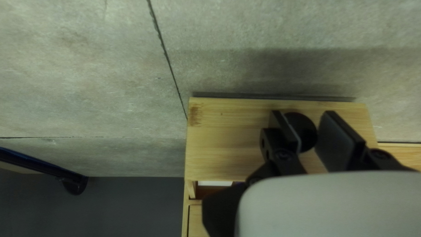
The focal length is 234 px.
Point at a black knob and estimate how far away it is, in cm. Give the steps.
Position in the image: (302, 130)
Endpoints: (296, 112), (311, 148)
Size in pixels = sqrt((311 - 296)**2 + (148 - 112)**2) = 39 px
Real size ~ 2.7 cm
Distance = focal length * real size / size in pixels = 234 * 2.7 / 39 = 16.2 cm
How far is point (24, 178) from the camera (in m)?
0.64
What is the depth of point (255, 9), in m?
0.13
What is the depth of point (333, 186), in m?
0.08
